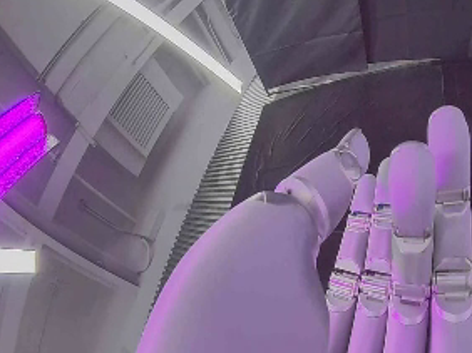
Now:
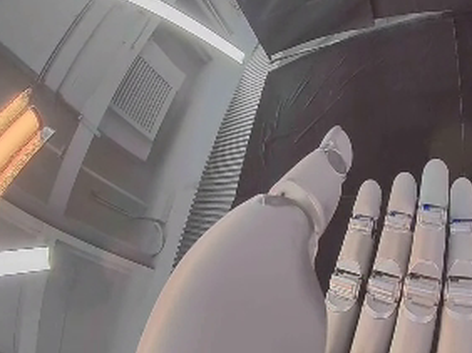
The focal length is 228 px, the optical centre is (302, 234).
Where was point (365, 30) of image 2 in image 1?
[359, 73]
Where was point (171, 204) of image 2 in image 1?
[160, 224]
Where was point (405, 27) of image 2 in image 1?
[397, 73]
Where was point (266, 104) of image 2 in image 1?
[261, 136]
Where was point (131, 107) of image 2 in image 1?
[128, 122]
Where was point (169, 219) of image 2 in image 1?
[158, 238]
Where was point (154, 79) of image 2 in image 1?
[153, 97]
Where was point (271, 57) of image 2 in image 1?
[269, 90]
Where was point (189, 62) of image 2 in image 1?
[188, 85]
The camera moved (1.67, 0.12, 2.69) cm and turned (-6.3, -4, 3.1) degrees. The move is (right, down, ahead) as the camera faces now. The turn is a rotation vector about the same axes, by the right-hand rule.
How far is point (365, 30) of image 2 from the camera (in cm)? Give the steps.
Match in image 1: (359, 73)
Lens distortion: too large to triangulate
Estimated depth ≈ 91.1 cm
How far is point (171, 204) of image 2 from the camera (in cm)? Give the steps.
Match in image 1: (160, 224)
Lens distortion: too large to triangulate
Estimated depth ≈ 126.2 cm
